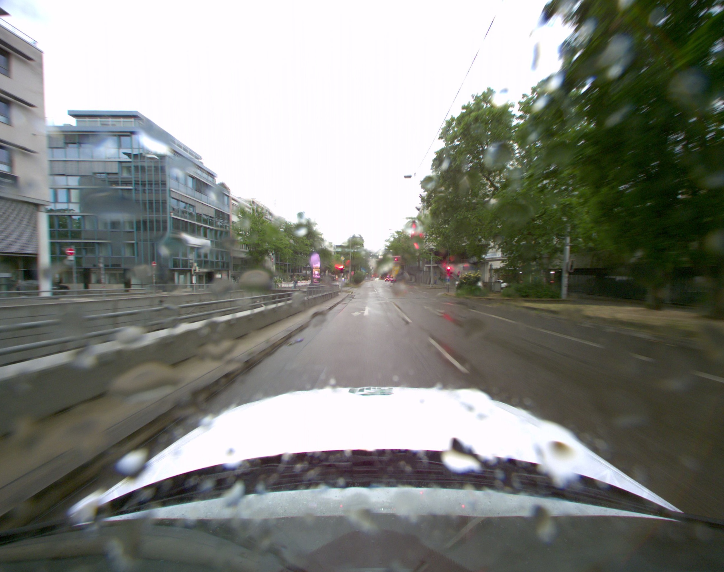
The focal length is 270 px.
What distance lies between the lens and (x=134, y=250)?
3163cm

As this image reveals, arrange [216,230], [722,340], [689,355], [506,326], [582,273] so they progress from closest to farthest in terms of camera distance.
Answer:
[689,355], [722,340], [506,326], [582,273], [216,230]

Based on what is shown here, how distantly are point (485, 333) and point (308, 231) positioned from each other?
75921mm

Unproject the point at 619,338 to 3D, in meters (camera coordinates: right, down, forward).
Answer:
(6.70, 1.43, 7.21)

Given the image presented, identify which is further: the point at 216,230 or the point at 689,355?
the point at 216,230

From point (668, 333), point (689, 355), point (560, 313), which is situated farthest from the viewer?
point (560, 313)

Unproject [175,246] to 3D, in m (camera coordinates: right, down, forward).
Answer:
(-25.75, -5.00, 36.49)

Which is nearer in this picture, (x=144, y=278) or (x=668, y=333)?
(x=668, y=333)

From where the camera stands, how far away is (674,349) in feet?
19.9

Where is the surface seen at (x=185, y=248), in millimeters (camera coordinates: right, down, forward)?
(-23312, -4576, 34785)

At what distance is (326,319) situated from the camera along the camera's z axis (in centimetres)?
1121

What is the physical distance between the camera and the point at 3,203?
17.3m

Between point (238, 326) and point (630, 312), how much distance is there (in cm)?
1390

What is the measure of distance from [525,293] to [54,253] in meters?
37.2

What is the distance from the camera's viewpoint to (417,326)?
9.36 metres

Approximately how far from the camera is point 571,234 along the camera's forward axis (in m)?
17.3

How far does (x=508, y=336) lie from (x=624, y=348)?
94.3 inches

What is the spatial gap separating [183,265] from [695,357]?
41669 millimetres

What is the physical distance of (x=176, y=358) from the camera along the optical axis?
15.0 feet

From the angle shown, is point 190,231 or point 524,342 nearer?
point 524,342

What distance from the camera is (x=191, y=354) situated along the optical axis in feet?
16.3

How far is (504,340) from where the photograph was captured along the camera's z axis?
7.15 meters

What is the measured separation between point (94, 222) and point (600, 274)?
5529 cm
